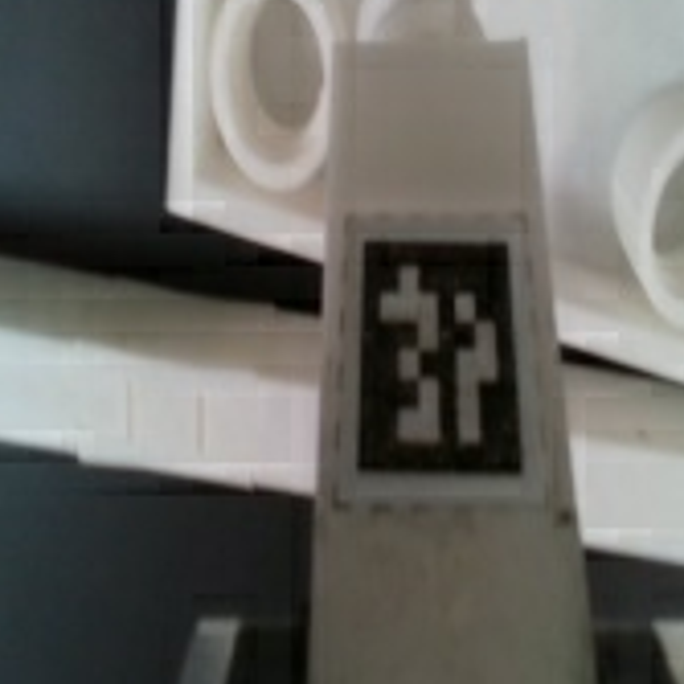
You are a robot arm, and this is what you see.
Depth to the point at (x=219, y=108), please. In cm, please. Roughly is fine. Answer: 17 cm.
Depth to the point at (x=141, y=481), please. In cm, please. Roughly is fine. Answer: 24 cm.
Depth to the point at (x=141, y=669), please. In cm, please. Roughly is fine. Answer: 26 cm.
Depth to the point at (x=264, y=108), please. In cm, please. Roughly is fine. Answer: 19 cm.
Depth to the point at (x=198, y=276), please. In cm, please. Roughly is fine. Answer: 21 cm.
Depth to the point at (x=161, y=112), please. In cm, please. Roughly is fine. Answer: 20 cm.
